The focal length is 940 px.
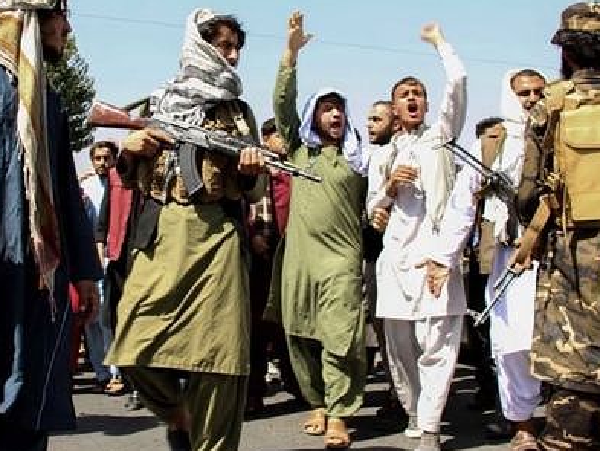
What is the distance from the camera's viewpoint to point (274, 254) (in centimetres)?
645

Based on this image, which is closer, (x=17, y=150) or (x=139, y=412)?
(x=17, y=150)

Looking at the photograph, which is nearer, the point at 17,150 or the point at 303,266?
the point at 17,150

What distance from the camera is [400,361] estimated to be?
5.51 metres

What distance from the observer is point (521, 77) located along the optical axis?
17.7 ft

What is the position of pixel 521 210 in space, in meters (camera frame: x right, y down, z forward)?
(0.90, -0.06, 3.92)

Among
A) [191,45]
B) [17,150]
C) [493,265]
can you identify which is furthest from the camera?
[493,265]

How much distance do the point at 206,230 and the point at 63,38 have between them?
123 centimetres

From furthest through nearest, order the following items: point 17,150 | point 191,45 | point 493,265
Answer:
point 493,265, point 191,45, point 17,150

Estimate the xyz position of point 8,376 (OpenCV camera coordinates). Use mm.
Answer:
(-961, 499, 3036)

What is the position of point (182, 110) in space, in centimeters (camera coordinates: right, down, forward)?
(-56, -54, 446)

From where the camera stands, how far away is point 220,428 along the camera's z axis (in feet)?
13.6

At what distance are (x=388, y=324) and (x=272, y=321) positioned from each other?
1.19 meters

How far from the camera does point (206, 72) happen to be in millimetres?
4456

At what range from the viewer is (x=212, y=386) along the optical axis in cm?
417

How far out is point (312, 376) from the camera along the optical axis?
5701 millimetres

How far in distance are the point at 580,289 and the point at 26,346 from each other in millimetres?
2070

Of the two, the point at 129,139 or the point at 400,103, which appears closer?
the point at 129,139

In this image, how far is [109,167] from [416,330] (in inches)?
131

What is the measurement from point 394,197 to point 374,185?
188 mm

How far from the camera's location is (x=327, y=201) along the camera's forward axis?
5549 mm

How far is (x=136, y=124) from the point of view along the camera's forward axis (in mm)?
4359

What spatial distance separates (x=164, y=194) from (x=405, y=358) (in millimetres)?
1932
